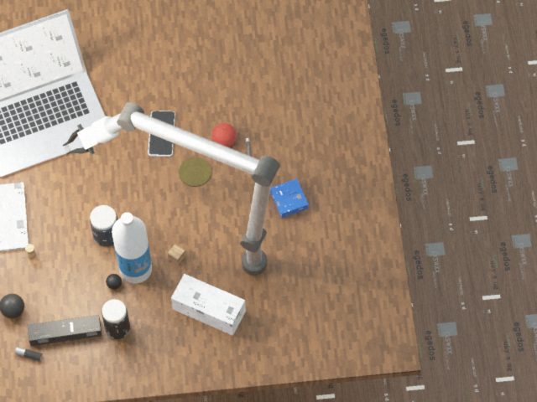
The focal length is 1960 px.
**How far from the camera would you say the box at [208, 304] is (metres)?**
Roughly 5.13 m.

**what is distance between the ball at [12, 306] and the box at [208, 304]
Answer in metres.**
Roughly 0.52 m.

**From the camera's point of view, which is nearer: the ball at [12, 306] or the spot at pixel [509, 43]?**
The ball at [12, 306].

